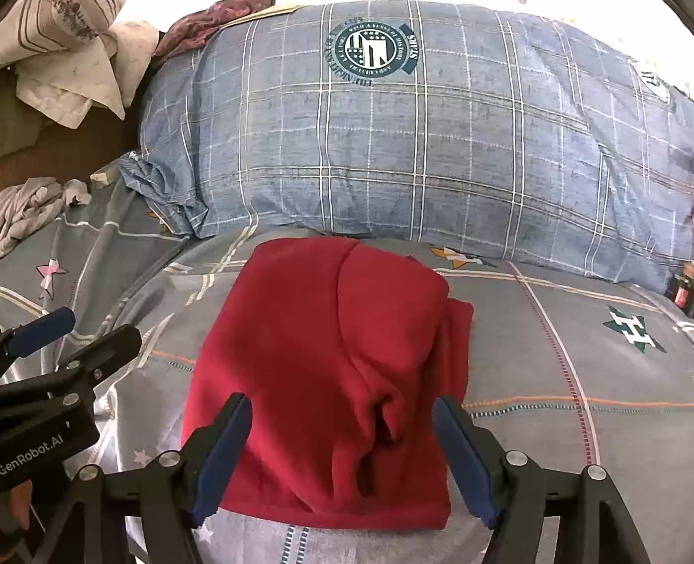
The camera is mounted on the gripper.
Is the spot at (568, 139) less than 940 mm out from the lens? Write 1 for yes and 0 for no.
1
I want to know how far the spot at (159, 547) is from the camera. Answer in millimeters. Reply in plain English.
The camera is separated from the spot at (159, 547) by 35 mm.
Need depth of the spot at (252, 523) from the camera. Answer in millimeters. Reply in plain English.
In camera coordinates, the spot at (252, 523) has a depth of 163 mm.
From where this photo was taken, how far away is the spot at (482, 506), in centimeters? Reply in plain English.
From the viewpoint of this photo, the spot at (482, 506) is 6.0 cm away.
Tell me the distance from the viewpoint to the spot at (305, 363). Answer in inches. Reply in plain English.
In this image, the depth of the spot at (305, 363) is roughly 8.3 in.
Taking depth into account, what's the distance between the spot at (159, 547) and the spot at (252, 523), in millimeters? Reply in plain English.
The real-world distance between the spot at (159, 547) and the spot at (252, 523) is approximately 178 mm.
